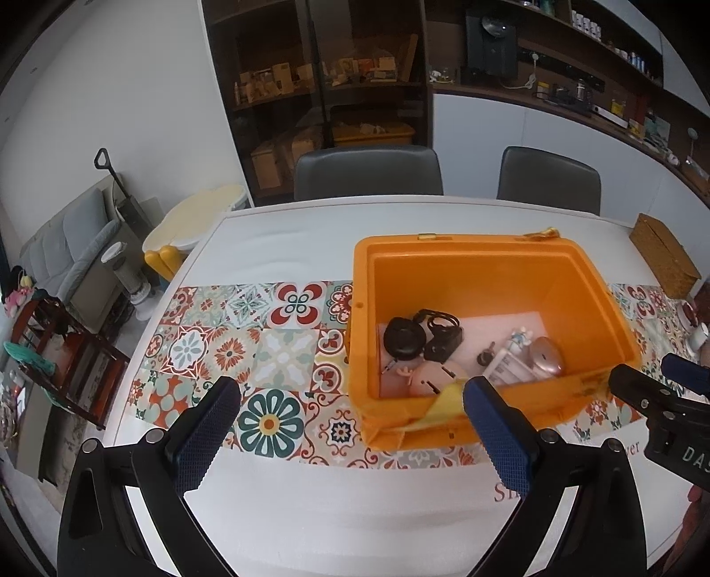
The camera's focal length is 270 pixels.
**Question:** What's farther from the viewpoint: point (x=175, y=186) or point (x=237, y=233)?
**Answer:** point (x=175, y=186)

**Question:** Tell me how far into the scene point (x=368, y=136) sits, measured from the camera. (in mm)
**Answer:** 1020

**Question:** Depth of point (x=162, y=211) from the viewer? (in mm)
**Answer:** 1576

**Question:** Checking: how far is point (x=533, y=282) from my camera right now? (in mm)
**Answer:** 307

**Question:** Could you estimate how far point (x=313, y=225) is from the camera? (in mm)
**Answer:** 590

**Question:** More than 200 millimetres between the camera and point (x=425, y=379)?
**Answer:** yes

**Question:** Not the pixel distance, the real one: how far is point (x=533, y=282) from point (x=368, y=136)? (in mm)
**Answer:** 1003

